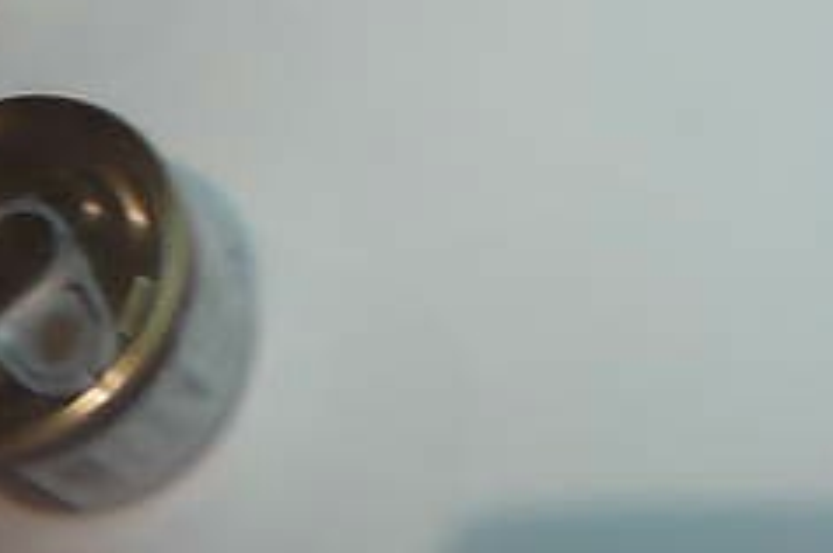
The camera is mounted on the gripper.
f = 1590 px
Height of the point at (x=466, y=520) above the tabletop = 0 millimetres.
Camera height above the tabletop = 236 millimetres.
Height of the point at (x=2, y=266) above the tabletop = 36 millimetres.
